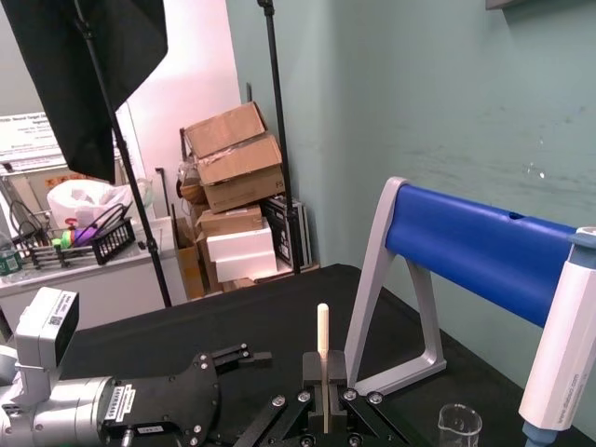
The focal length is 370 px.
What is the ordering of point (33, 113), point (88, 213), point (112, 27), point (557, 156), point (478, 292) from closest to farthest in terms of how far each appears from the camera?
point (478, 292), point (557, 156), point (112, 27), point (88, 213), point (33, 113)

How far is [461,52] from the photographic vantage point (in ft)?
2.481

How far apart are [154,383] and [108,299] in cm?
95.8

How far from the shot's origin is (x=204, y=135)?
1691mm

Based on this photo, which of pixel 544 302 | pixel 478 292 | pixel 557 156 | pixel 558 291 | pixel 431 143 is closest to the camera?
pixel 558 291

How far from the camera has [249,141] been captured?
1749mm

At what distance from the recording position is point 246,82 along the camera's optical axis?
2.285m

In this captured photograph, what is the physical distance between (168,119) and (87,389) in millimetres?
2366

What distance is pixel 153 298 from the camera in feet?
4.012

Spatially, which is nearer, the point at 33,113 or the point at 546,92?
the point at 546,92

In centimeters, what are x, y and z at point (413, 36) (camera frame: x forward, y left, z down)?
(87.0, -26.9, -46.1)

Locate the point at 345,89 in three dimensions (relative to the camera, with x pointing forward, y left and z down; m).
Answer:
(1.211, -0.144, -0.463)

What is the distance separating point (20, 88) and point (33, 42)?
175.8 centimetres

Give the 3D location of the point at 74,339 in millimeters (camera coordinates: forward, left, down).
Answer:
(647, 404, 196)

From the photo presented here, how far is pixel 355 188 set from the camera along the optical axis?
1295mm

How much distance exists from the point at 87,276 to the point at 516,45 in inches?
48.78

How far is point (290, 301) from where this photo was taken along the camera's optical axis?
27.65 inches

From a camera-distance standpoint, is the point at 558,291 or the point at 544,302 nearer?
the point at 558,291

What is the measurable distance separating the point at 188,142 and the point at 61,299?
1.587 meters

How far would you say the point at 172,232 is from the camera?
55.00 inches

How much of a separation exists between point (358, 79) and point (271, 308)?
2.590 ft

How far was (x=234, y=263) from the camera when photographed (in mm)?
1746

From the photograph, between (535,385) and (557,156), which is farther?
(557,156)
